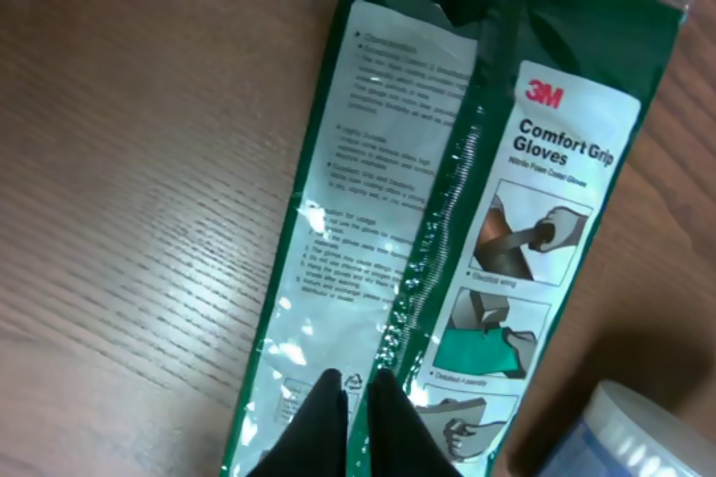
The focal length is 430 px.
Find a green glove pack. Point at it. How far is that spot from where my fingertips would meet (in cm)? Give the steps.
Where the fingertips would meet: at (351, 391), depth ≈ 9.5 cm
Green glove pack: at (483, 97), depth ≈ 16.8 cm
Forward = object depth - fingertip depth = 16.8 - 9.5 = 7.3 cm
Right of the fingertips ≈ 5.1 cm
Down from the fingertips ≈ -8.9 cm
Total distance = √(forward² + right² + down²) = √(7.3² + 5.1² + (-8.9)²) = 12.6 cm
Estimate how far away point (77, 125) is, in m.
0.170
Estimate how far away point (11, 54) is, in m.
0.161
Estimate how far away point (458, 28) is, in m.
0.164
